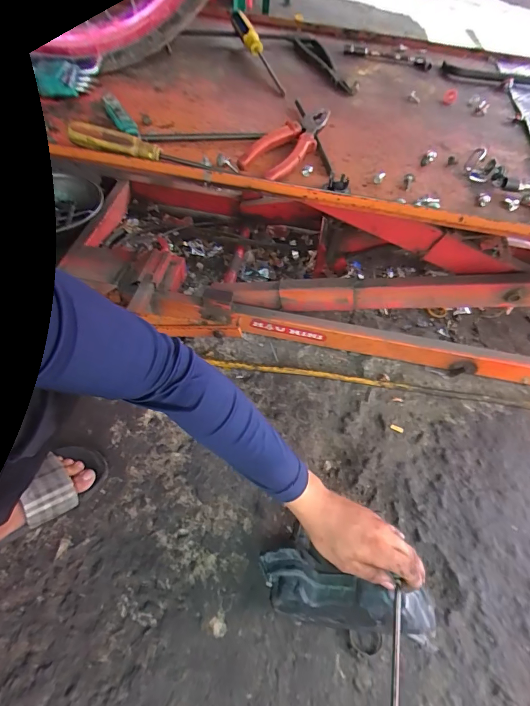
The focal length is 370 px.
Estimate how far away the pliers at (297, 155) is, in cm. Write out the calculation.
Edge pixels: (242, 170), (327, 110)
True size parallel to the image plane ≈ 14.0 cm
Apparent size = √((327 - 242)² + (170 - 110)²) = 104 px
Depth = focal length · true size / apparent size = 370 · 14.0 / 104 = 49.8 cm
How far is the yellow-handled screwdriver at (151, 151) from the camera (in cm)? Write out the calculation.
Edge pixels: (67, 131), (222, 168)
True size parallel to the image plane ≈ 19.7 cm
Apparent size = √((222 - 67)² + (168 - 131)²) = 159 px
Depth = focal length · true size / apparent size = 370 · 19.7 / 159 = 45.8 cm
